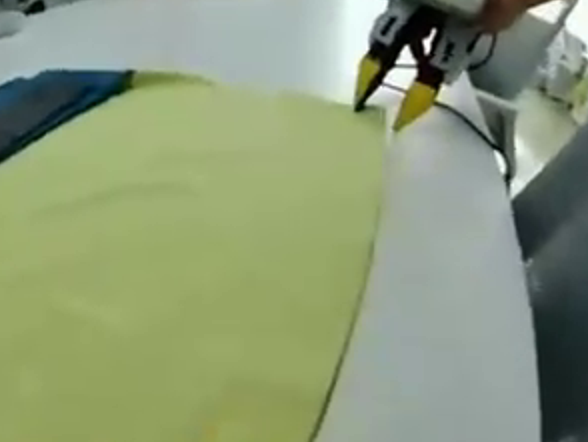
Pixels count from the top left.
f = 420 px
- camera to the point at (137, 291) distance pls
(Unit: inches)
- Around 6.9 inches.
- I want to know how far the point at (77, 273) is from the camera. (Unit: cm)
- Looks like 17.8 centimeters.
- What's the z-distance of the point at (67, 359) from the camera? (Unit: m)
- Estimated at 0.141 meters.
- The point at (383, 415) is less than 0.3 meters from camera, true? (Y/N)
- Y
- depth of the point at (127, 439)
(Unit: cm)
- Roughly 12.0 centimeters.
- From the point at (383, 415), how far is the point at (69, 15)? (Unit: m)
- 1.160 meters
